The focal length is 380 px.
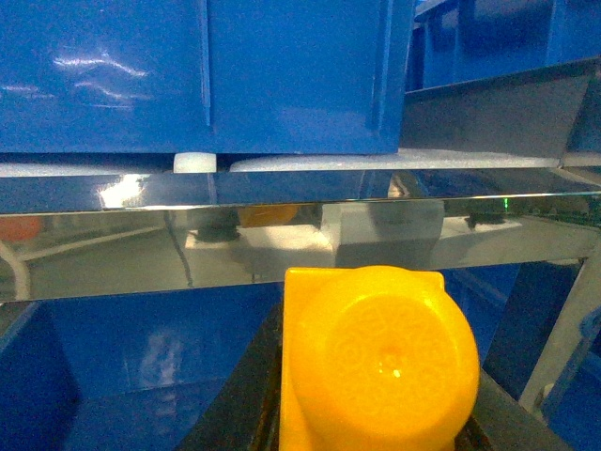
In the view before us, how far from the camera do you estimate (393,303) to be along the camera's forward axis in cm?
6.3

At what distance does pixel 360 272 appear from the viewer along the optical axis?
0.069 m

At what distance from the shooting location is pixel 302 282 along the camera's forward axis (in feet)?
0.248

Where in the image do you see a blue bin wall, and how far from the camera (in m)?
[207,75], 0.199 m

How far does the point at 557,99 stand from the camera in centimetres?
23.4

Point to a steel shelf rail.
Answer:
(282, 221)

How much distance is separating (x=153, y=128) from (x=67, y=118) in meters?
0.042

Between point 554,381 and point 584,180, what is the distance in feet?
0.432

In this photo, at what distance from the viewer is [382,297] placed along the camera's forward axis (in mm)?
63

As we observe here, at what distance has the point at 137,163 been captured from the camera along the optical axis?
0.711ft

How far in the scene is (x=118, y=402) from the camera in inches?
22.23

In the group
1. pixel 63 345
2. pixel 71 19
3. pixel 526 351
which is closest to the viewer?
pixel 71 19

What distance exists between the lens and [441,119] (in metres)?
0.370

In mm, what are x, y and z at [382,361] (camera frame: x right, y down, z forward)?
(12, 21, 62)

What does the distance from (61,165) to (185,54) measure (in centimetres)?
8.9

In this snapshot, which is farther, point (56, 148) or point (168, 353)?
point (168, 353)

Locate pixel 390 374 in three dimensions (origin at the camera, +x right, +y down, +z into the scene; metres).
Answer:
(0.013, 0.023, 0.061)

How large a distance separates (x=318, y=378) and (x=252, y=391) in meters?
0.012

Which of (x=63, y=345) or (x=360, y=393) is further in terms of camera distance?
(x=63, y=345)
